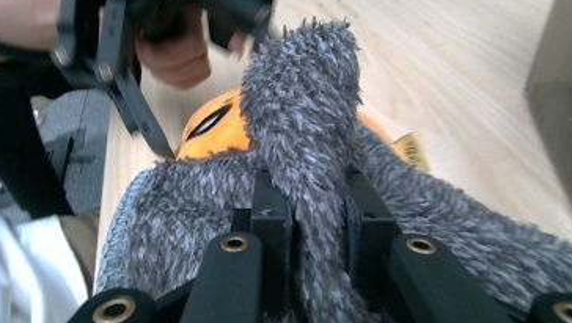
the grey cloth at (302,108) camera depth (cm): 9.2
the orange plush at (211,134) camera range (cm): 16.3
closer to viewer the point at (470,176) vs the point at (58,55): point at (58,55)
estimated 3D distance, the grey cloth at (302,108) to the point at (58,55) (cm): 13.2
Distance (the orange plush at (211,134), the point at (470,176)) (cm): 17.4
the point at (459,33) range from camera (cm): 35.4
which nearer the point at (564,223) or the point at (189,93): point at (564,223)
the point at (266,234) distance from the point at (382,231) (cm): 2.5
